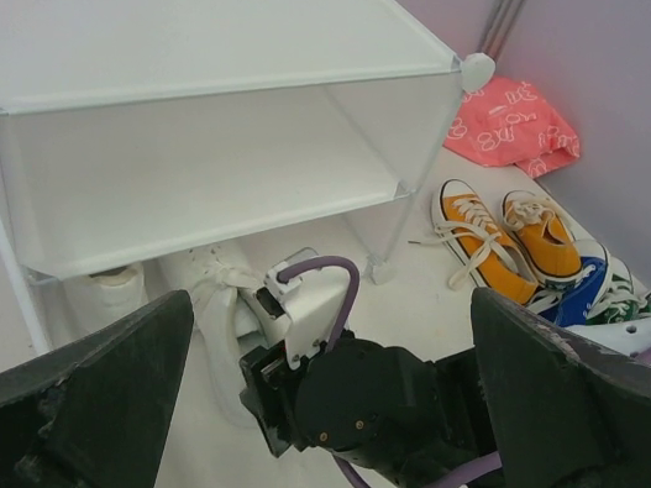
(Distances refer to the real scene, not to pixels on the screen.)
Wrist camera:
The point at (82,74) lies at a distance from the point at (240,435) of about 0.37m.
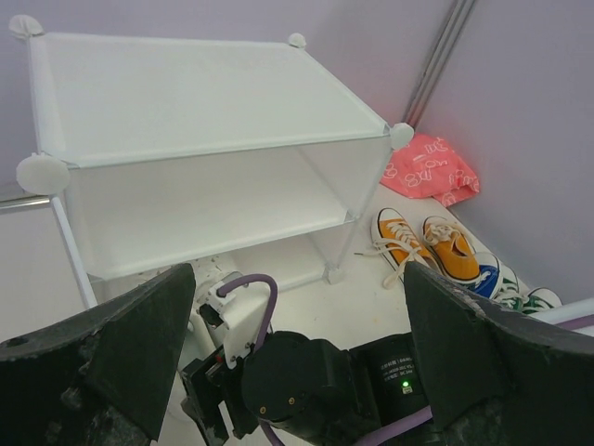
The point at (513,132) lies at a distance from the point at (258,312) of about 0.80m.
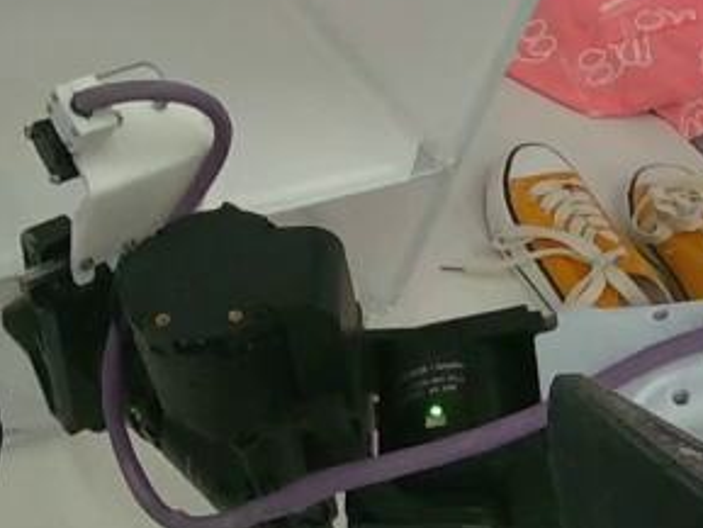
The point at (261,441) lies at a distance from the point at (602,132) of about 0.69m.
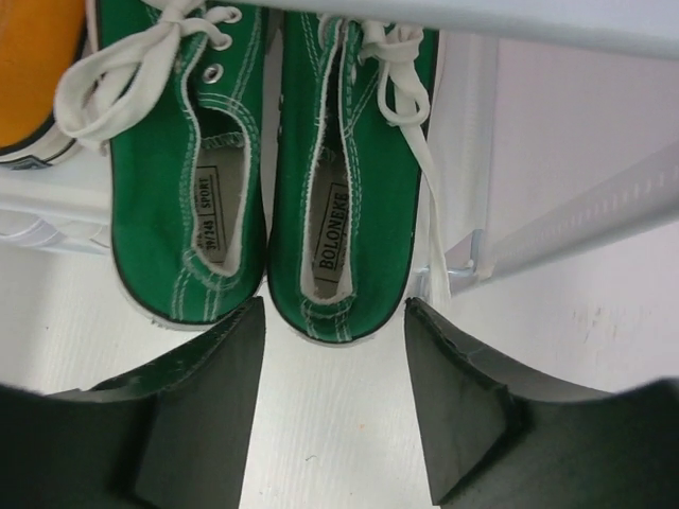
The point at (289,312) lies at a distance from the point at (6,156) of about 0.16m.
